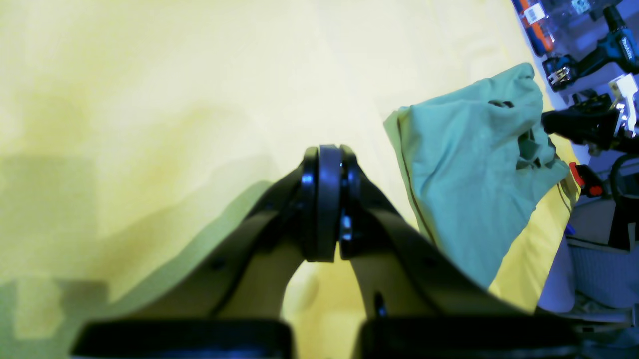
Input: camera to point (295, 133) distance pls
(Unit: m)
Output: 0.16 meters.
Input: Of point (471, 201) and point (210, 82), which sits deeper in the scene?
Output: Point (471, 201).
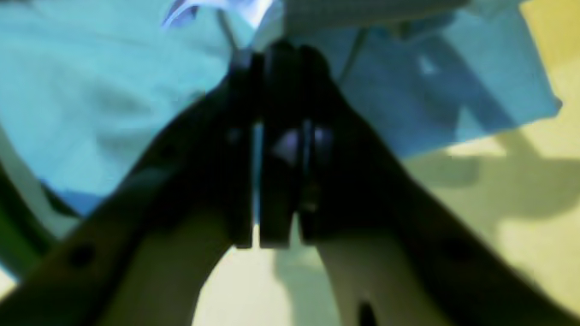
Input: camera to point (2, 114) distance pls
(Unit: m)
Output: 0.17 meters.
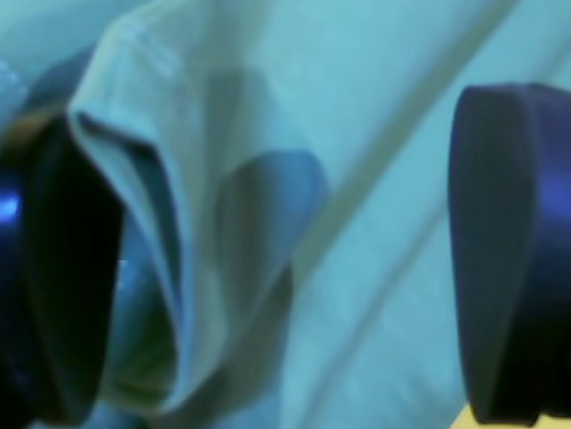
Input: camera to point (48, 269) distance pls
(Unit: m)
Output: 0.09 meters.
